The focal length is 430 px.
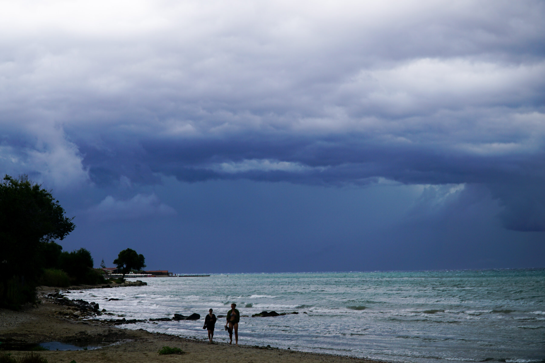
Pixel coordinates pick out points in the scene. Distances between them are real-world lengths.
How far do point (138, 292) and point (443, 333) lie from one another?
209 feet

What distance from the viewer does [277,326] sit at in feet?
102

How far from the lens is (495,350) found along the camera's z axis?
66.7 feet

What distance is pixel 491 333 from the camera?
83.8ft

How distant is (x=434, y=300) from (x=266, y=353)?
33.5 meters

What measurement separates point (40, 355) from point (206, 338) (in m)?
11.1

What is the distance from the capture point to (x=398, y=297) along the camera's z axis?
52.5 m

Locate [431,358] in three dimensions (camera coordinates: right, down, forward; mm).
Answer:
(7091, 7863, 19172)

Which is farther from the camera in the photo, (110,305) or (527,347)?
(110,305)

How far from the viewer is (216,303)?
167 ft

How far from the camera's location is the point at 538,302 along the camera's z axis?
41938mm

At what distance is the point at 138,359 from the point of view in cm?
1664

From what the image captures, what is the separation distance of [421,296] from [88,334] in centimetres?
4082

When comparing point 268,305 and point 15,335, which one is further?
point 268,305

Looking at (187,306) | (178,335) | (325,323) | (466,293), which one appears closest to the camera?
(178,335)

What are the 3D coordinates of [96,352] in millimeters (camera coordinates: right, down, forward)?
(-7226, 7029, 17672)

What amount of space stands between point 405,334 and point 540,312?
15993 mm

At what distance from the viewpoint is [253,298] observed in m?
58.9

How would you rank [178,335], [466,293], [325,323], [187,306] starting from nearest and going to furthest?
[178,335]
[325,323]
[187,306]
[466,293]

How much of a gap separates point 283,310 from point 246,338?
16.5 m

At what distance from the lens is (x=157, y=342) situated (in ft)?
71.6

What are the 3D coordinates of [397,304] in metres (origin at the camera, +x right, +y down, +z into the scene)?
(12.68, 12.48, 43.53)

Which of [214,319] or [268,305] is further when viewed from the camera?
[268,305]
